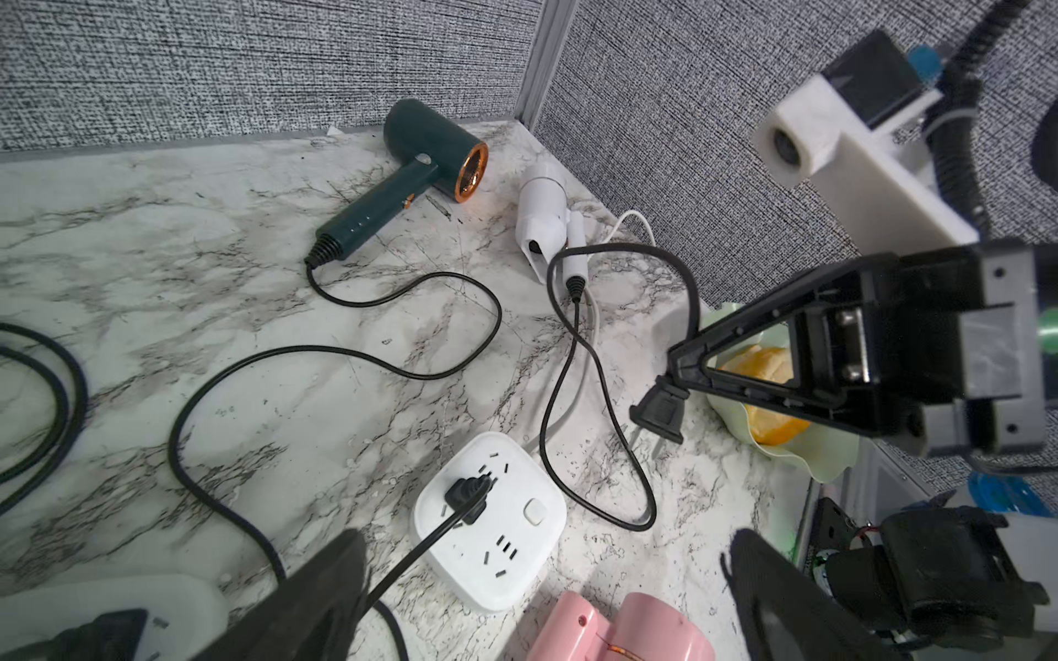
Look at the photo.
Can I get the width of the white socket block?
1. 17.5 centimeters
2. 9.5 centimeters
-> 2. 9.5 centimeters
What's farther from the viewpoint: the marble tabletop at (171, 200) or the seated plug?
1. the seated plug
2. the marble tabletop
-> 2. the marble tabletop
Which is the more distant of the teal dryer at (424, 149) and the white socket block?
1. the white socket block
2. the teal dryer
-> 2. the teal dryer
